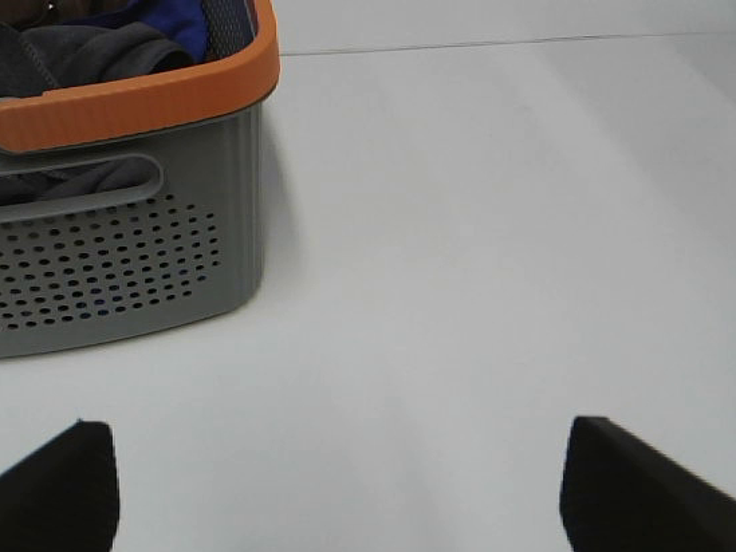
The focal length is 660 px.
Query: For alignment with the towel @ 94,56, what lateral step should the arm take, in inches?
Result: 6.4 in to the left.
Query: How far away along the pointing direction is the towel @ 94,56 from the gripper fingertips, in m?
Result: Something like 0.389 m.
